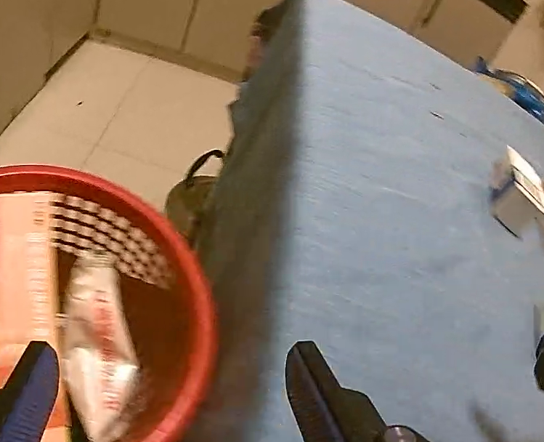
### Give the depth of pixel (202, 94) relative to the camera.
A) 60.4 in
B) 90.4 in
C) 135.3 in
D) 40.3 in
A

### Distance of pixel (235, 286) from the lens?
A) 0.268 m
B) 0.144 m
A

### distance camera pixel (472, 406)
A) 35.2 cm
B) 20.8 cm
B

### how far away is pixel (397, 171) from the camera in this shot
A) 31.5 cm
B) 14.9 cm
A

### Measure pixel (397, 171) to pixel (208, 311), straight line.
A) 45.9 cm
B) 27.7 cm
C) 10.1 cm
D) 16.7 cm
D

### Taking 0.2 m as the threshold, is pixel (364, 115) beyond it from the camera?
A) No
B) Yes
B

